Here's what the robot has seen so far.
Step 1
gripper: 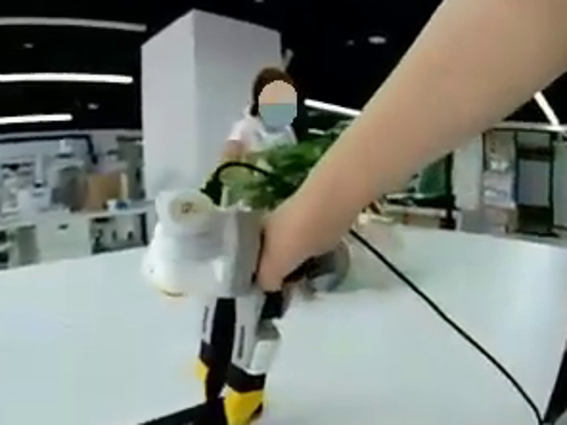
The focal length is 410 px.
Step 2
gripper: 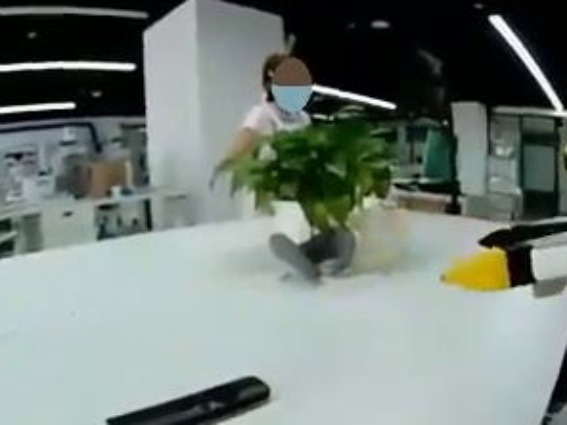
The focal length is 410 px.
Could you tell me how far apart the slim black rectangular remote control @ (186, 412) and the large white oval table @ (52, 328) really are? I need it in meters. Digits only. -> 0.311
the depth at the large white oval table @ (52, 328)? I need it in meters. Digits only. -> 0.491
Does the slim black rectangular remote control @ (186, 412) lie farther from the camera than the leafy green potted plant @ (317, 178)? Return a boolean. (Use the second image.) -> False
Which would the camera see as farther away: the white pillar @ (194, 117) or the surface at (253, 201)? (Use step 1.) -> white pillar @ (194, 117)
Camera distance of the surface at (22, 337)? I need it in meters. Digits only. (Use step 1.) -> 0.485
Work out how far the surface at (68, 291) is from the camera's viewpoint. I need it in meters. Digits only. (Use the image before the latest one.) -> 0.734
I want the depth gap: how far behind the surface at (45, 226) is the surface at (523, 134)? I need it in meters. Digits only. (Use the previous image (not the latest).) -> 2.320
